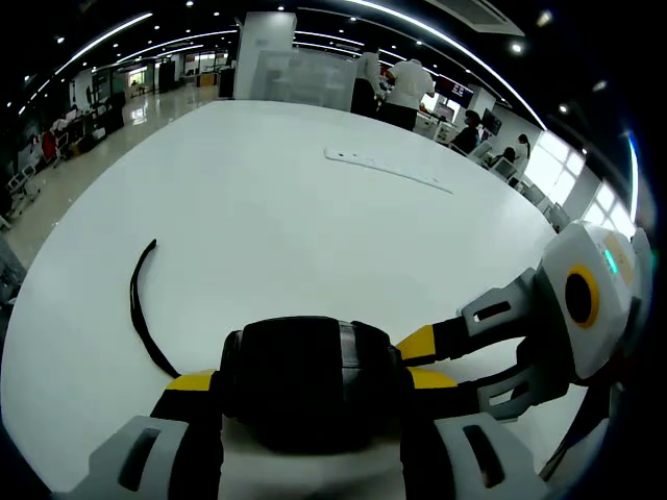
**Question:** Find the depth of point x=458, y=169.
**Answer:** ~0.573 m

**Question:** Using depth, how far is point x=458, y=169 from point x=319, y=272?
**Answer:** ~0.667 m

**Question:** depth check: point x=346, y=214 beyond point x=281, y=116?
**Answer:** No

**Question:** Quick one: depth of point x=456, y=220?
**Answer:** ~0.327 m

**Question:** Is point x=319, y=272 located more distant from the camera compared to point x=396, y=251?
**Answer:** No

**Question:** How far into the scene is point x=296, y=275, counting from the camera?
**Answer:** ~0.191 m

